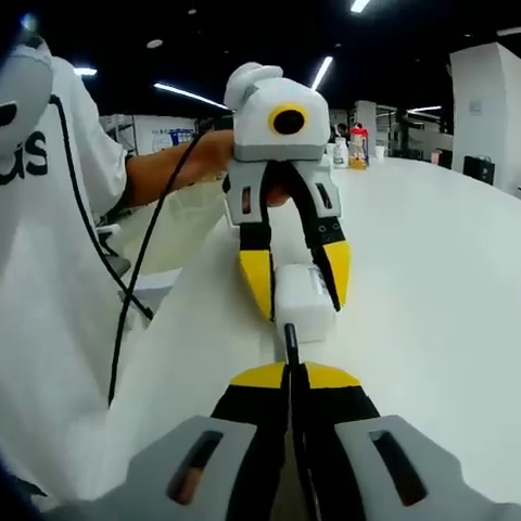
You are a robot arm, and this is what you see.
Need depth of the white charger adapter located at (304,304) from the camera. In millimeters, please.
138mm
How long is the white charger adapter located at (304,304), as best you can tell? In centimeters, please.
5.4cm
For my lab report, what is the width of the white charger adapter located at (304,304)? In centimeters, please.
3.5cm
